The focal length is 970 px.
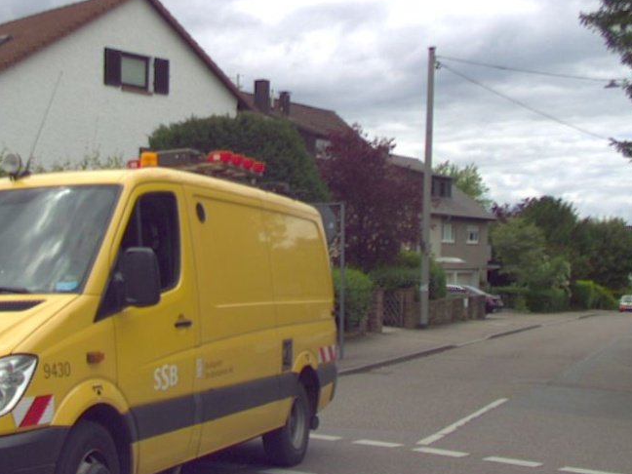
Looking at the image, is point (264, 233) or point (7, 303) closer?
point (7, 303)

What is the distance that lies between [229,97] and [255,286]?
78.0ft

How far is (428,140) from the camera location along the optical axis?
33.1 m

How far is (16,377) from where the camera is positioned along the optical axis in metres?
4.79

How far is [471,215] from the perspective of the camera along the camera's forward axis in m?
70.7

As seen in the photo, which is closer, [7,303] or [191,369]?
[7,303]

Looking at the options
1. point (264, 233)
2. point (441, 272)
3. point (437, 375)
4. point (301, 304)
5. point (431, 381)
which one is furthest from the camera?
point (441, 272)

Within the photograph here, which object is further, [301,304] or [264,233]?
[301,304]

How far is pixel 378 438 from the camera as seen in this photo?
427 inches

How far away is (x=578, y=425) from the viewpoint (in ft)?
41.3

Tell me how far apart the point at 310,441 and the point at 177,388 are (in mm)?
3098

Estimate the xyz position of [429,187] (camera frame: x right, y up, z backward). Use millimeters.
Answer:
(3592, 1555, -33191)

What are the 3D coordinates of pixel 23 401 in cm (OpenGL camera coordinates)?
(-150, -82, -482)

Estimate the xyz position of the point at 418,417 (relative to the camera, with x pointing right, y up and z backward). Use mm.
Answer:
(1290, -2290, -12969)

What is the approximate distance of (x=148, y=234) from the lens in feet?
19.5

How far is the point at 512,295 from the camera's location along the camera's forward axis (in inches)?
2667

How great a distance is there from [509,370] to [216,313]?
16059 mm

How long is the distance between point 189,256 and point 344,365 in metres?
3.63

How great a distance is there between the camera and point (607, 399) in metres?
16.6

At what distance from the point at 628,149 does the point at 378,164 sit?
1901cm

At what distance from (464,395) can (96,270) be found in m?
10.3

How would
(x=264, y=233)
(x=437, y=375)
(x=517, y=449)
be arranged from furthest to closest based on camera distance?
1. (x=437, y=375)
2. (x=517, y=449)
3. (x=264, y=233)

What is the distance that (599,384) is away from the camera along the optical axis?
19265 mm
